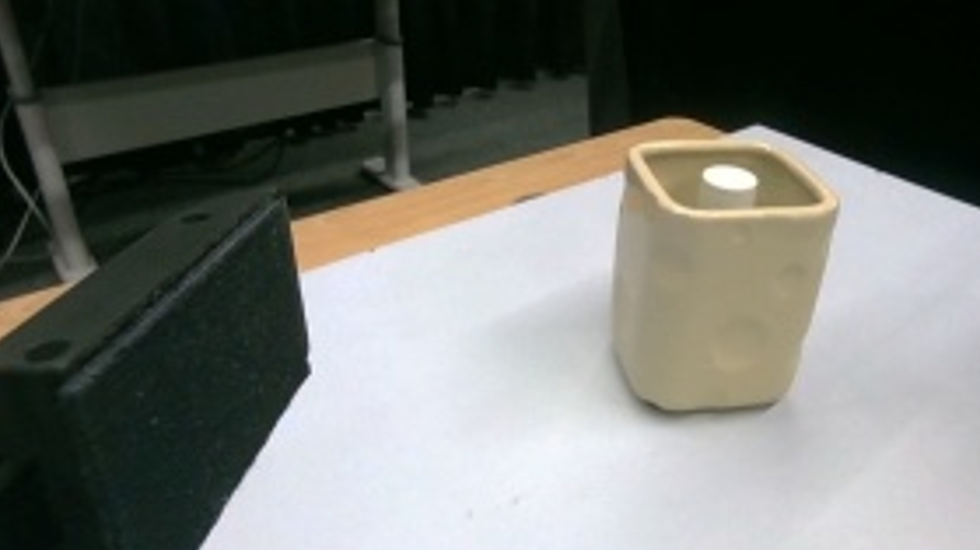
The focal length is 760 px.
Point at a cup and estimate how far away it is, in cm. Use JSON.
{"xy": [722, 275], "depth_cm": 31.7}
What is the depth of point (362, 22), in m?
2.275
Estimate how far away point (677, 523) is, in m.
0.304
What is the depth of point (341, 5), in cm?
221.1
